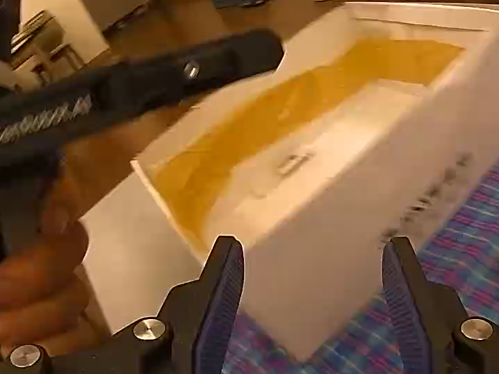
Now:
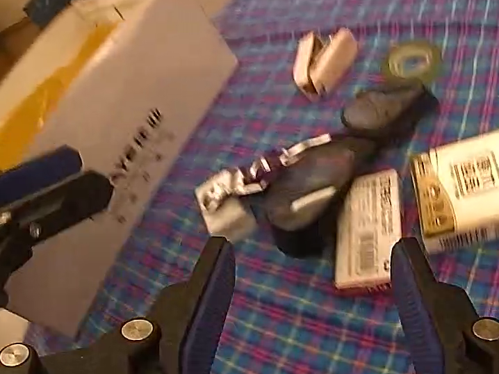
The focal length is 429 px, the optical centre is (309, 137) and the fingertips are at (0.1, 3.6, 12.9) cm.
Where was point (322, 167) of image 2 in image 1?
out of view
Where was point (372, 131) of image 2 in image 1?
out of view
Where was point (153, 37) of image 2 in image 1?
[489, 79]
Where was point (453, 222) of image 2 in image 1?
out of view
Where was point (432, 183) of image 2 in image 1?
out of view
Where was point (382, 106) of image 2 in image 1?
out of view
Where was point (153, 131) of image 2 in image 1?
[458, 174]
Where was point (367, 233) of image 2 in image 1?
out of view
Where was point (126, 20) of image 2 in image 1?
[459, 49]
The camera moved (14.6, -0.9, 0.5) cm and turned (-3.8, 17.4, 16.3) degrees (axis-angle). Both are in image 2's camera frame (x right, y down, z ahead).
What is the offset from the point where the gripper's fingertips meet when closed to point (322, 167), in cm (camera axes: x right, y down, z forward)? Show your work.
In image 1: out of view, so can't triangulate
Depth ≈ 24.7 cm
Right of the camera = (x - centre x) * depth / focal length = (322 - 309) * 24.7 / 429 = 0.7 cm
Down from the camera = (y - centre y) * depth / focal length = (167 - 137) * 24.7 / 429 = 1.7 cm
Offset = (right, down, depth) - fingertips = (0.7, 1.7, 24.7) - (0.1, 3.6, 12.9) = (0.6, -1.9, 11.8) cm
Would closing now pinch that exact spot? no
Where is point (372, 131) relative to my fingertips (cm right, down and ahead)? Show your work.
In image 1: out of view, so can't triangulate
Depth ≈ 25.4 cm
Right of the camera = (x - centre x) * depth / focal length = (372 - 309) * 25.4 / 429 = 3.7 cm
Down from the camera = (y - centre y) * depth / focal length = (131 - 137) * 25.4 / 429 = -0.4 cm
Offset = (right, down, depth) - fingertips = (3.7, -0.4, 25.4) - (0.1, 3.6, 12.9) = (3.6, -4.0, 12.5) cm
Would closing now pinch that exact spot? no
